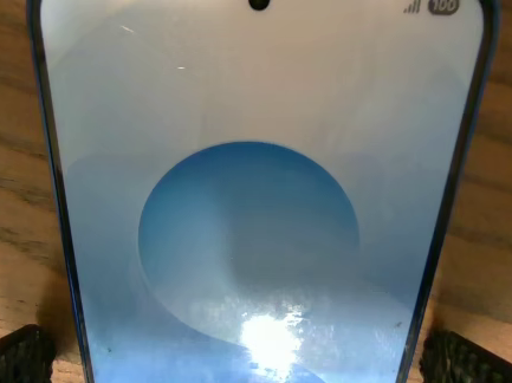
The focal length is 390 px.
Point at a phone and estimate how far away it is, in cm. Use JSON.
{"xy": [259, 119], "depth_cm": 6.7}
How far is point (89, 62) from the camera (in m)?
0.065
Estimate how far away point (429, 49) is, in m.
0.062
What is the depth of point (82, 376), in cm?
10.1
